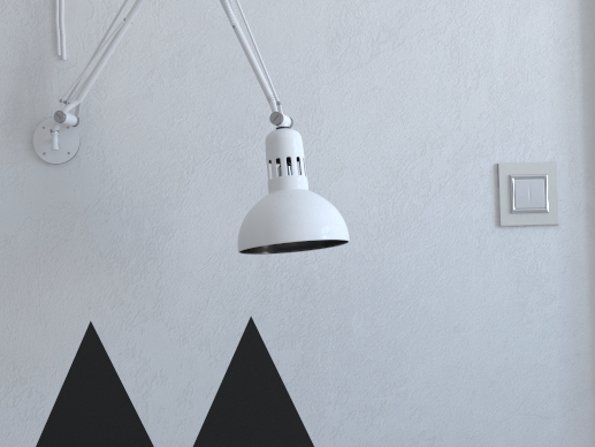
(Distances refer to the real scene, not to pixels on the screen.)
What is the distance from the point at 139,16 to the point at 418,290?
787 millimetres

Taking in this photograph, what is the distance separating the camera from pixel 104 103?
2080 mm

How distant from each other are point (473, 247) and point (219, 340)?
1.81ft

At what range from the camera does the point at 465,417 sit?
6.70 feet

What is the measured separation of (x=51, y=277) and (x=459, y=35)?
96 centimetres

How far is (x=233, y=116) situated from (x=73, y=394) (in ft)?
2.11

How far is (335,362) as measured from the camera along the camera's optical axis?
2045mm

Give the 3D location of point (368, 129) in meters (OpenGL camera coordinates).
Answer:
(0.15, 0.19, -2.10)

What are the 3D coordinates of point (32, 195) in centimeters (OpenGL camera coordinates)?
(-53, 5, -206)

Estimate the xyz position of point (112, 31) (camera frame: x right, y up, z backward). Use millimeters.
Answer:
(-372, 382, -2095)

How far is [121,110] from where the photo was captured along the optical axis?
81.9 inches

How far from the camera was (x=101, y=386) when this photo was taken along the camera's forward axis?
2021mm

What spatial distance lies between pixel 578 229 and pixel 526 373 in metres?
0.31

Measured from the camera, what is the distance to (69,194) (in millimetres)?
2058

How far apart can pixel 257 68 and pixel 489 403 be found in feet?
2.66

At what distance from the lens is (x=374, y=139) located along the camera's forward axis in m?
2.09

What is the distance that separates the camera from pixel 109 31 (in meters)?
2.09

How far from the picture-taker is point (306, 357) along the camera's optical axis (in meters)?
2.04
